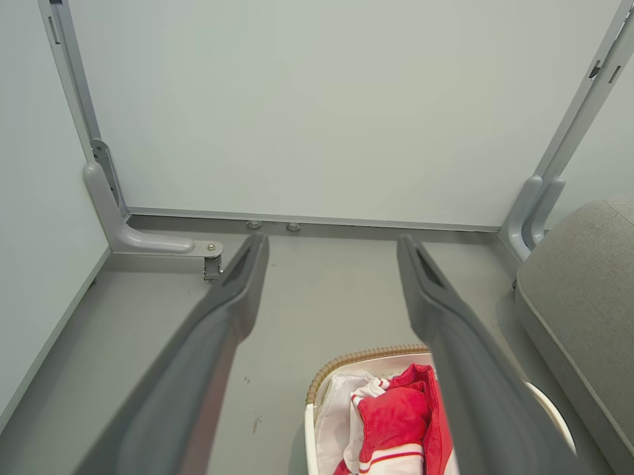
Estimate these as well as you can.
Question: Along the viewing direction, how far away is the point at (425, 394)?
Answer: 16.2in.

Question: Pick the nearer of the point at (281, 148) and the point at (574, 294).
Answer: The point at (574, 294).

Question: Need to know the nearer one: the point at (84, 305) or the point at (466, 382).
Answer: The point at (466, 382).

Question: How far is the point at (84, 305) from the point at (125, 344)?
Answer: 5.3in.

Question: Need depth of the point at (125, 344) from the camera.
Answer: 22.3in.

